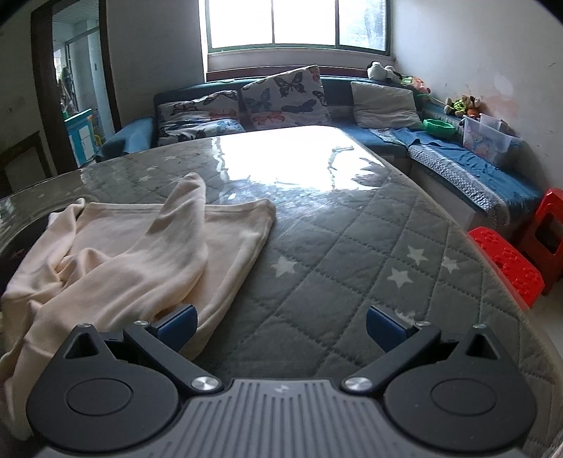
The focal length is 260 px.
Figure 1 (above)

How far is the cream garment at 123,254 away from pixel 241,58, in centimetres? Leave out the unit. 263.1
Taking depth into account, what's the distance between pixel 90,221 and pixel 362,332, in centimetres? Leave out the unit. 36.2
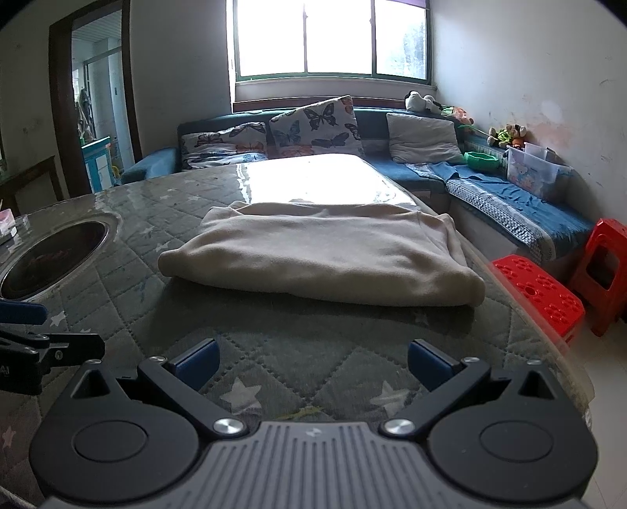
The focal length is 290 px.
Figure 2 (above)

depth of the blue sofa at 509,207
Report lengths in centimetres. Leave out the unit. 119.6
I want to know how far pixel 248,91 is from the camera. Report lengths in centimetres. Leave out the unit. 228.3
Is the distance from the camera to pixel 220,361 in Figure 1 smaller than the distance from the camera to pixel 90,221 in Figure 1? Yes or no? yes
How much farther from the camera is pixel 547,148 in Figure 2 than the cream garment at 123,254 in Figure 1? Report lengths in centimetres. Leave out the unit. 103.0
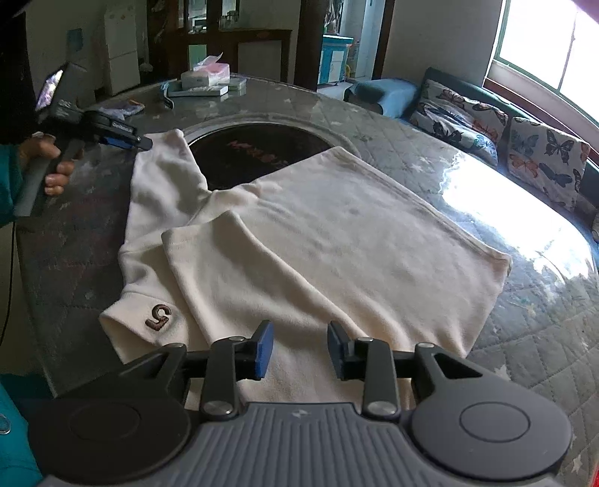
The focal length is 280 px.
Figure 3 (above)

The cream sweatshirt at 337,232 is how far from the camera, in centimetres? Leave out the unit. 26.7
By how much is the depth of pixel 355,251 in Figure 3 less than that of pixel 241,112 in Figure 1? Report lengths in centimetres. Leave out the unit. 149.1
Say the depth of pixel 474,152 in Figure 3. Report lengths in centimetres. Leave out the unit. 128.6
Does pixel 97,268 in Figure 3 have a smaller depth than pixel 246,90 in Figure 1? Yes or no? yes
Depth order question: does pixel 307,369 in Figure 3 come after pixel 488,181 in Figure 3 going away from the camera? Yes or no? no
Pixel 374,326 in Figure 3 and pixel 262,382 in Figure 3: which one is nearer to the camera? pixel 262,382 in Figure 3
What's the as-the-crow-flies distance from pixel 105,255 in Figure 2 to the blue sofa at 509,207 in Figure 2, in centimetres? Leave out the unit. 156.1
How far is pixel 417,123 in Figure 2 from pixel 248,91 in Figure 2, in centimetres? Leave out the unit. 154.3
